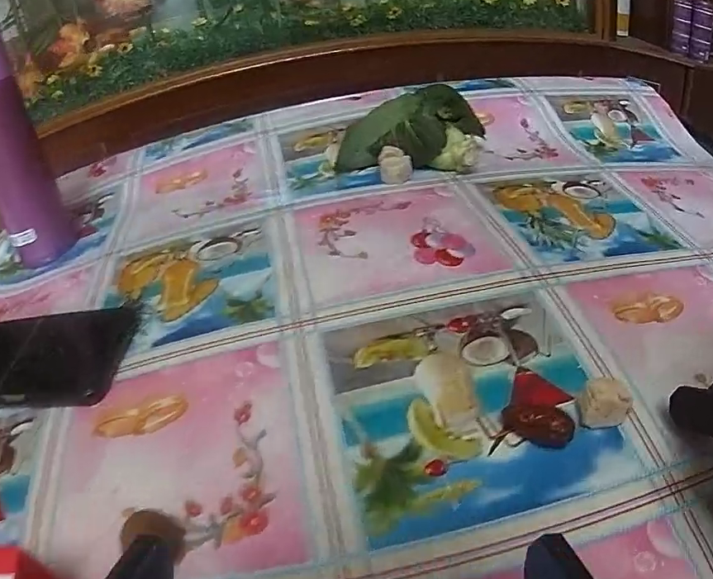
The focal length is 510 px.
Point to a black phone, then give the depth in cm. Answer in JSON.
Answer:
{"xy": [32, 361], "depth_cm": 27.0}

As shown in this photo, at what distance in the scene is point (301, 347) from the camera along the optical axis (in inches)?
10.45

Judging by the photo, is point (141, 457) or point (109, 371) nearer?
point (141, 457)

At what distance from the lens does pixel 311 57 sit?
3.686 feet

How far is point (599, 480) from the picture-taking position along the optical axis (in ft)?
0.603

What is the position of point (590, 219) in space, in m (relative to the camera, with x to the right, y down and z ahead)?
(0.173, -0.059, 0.351)

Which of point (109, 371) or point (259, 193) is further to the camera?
point (259, 193)

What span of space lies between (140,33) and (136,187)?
0.878 m

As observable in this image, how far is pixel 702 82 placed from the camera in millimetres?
1119

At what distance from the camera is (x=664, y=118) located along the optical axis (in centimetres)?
50.5

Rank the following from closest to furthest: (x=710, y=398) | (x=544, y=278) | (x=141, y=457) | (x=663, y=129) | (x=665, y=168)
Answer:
(x=710, y=398) → (x=141, y=457) → (x=544, y=278) → (x=665, y=168) → (x=663, y=129)

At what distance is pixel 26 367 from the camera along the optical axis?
0.874ft

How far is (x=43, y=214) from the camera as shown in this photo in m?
0.386

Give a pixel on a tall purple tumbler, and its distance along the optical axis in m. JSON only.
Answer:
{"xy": [7, 162], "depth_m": 0.348}

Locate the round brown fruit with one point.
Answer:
(153, 524)

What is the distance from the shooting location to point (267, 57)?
1.128 meters

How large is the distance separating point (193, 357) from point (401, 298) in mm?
121

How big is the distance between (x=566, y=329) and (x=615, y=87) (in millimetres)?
441

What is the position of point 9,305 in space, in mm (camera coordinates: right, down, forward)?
(-291, -2, 358)

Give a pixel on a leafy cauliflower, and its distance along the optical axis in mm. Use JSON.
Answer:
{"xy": [421, 130], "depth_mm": 412}

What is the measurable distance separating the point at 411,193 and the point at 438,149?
5.2cm
